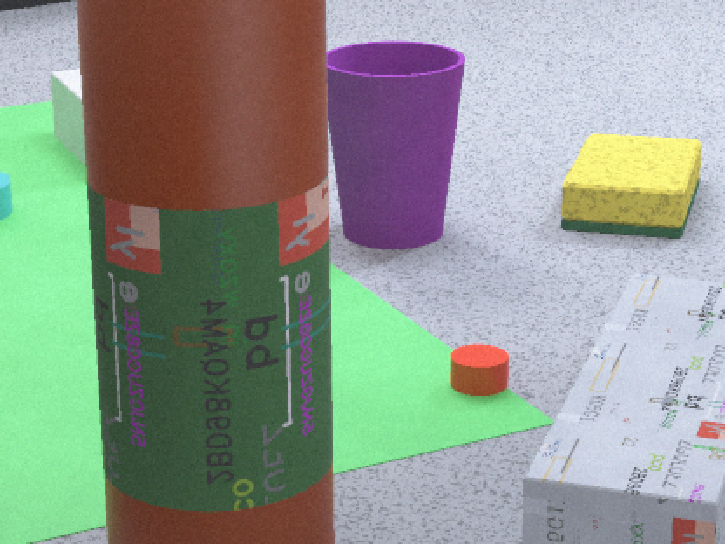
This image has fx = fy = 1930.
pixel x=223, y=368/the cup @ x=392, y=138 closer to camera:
Pixel x=223, y=368
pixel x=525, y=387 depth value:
35.6 inches
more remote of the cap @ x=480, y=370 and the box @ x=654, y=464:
The cap
